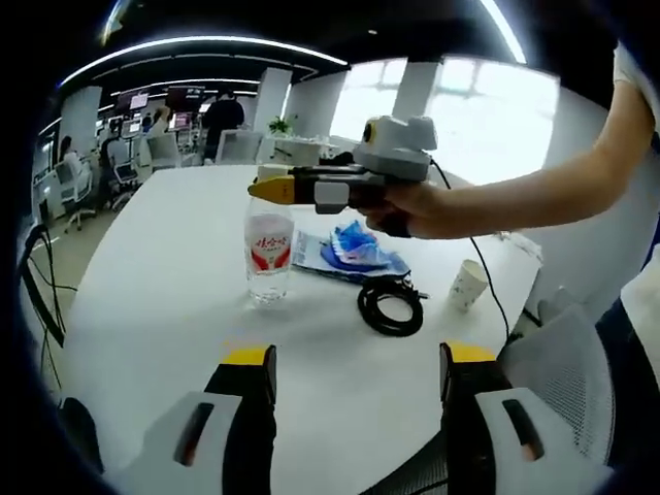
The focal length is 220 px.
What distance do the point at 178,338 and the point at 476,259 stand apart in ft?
2.470

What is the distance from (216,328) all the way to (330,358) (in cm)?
14.5

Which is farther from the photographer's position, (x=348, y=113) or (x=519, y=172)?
(x=348, y=113)

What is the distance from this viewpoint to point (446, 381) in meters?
0.077

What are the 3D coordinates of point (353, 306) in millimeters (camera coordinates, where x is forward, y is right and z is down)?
(320, 3, 79)

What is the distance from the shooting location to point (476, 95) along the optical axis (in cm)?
184.8

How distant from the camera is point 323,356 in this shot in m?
0.234

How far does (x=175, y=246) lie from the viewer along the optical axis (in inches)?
12.30

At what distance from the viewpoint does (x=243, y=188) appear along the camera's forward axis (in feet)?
2.117

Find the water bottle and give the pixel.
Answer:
[268, 251]

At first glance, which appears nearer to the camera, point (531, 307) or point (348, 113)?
point (531, 307)

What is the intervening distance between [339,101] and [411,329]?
492.7 centimetres

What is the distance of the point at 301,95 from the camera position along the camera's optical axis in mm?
4944

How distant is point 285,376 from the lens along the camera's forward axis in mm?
197

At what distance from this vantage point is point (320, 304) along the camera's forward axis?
30.7 centimetres

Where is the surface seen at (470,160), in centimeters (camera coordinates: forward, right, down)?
(219.7, 145.8, -114.2)

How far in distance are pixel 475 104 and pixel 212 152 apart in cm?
319.7
